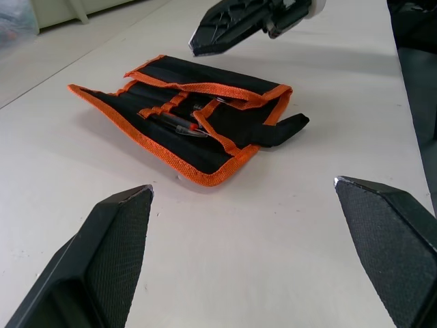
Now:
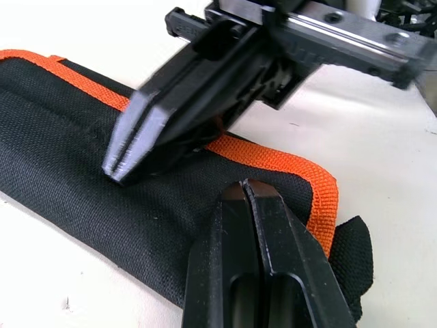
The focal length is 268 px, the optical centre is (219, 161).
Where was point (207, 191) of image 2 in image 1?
[235, 142]
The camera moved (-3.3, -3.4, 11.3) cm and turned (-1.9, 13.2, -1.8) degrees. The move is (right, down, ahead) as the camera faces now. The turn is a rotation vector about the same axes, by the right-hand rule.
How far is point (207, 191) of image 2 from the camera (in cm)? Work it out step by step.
In image 1: (235, 142)
Lens distortion: small
Corrected for the turn = (235, 142) rotated by (1.9, -13.2, 1.8) degrees = (173, 132)
Shift in y = 132 − 191 = -59 px
Pixels from centre = 132 − 161 = -29 px
Depth = (focal length × move down − pixels from centre × move ahead) ÷ shift = (268 × (-3.4) − (-29) × 11.3) ÷ (-59) = (-911.2 − (-327.7)) ÷ (-59) = -583.5 ÷ (-59) = 9.9 cm
